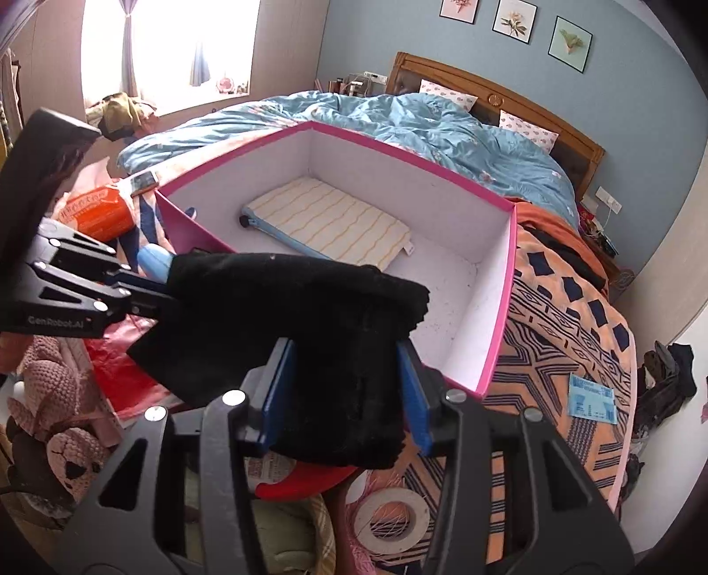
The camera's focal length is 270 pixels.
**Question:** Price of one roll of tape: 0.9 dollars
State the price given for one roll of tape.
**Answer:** One roll of tape costs 0.9 dollars.

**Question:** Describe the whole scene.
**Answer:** In a bedroom, a black gripper holds a dark folded cloth in front of an open white box with pink edges, which has a striped cream item inside. Behind it is a bed with a wooden headboard, blue bedding and patterned pillows, below framed pictures on a blue-grey wall. Soft toys, packets and a roll of tape lie around the foreground, and a bright window is at the upper left.

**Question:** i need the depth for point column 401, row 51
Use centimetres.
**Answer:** 163.6 centimetres

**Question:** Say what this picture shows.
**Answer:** A gripper holds a folded black cloth next to an open box in a bedroom.

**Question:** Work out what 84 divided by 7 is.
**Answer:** 84 divided by 7 is 12.

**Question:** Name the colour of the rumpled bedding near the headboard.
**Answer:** The rumpled bedding is light blue.

